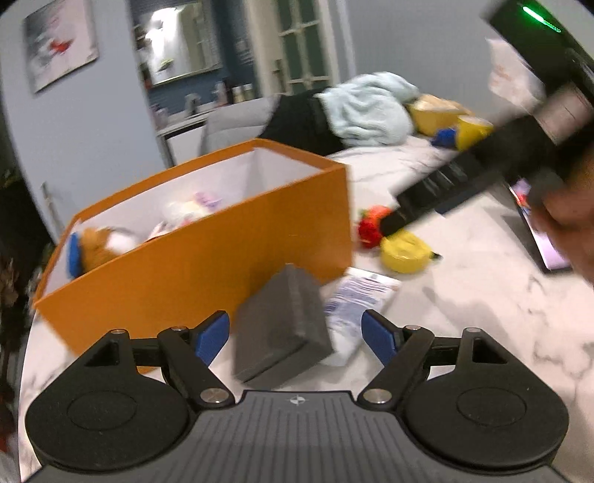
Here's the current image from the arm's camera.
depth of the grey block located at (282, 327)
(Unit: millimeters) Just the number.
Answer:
168
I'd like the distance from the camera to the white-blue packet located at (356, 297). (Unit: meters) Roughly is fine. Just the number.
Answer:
0.24
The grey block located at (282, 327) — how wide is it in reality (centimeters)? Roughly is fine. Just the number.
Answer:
8
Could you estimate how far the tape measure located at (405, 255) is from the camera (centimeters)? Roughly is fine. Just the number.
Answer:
27
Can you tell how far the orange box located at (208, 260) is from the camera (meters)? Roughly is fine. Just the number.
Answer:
0.20
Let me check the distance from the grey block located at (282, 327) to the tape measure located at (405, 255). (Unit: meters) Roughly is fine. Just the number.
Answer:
0.17
